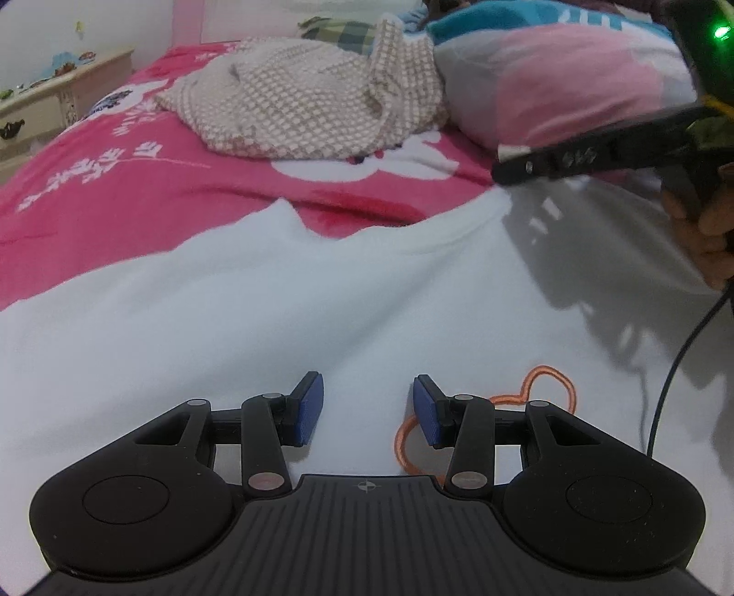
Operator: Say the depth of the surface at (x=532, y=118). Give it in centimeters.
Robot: 27.5 cm
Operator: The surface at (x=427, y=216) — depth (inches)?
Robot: 10.0 in
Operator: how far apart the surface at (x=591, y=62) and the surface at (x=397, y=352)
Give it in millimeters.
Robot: 301 mm
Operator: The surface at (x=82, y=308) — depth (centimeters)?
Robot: 15.1 cm
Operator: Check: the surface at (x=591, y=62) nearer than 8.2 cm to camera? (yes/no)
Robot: no
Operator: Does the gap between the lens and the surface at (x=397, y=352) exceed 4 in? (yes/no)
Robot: yes
